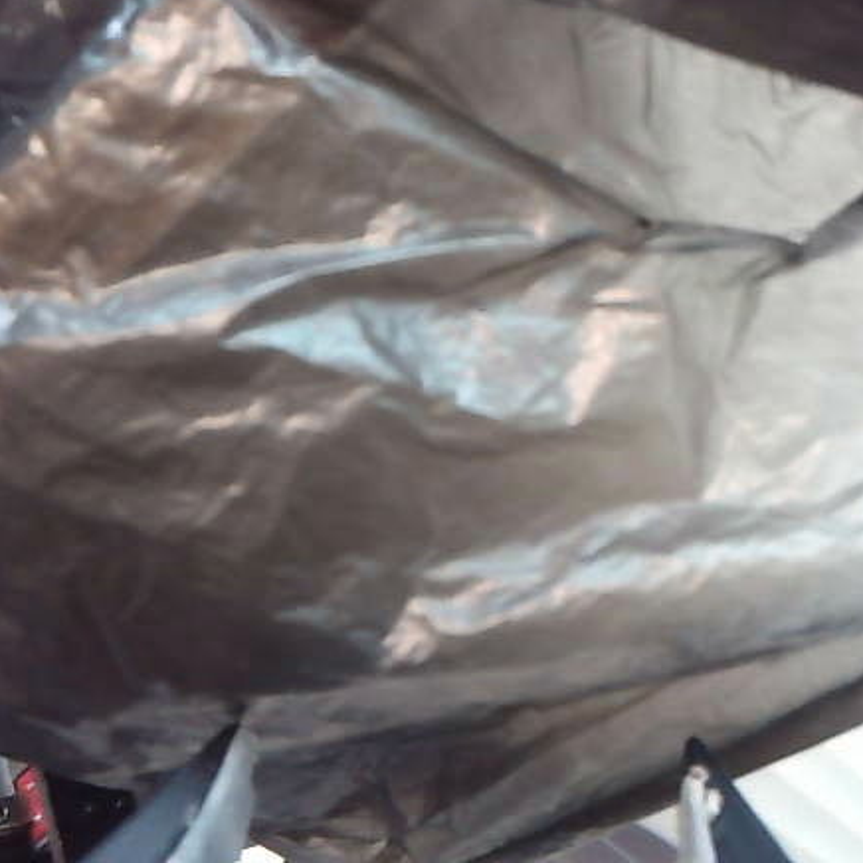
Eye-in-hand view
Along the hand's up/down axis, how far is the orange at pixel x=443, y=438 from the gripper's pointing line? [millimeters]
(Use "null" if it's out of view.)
null
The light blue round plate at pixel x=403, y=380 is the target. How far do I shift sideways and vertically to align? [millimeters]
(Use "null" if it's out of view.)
null
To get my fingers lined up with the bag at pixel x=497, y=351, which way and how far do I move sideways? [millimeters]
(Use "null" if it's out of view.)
My estimate is 4 mm right.
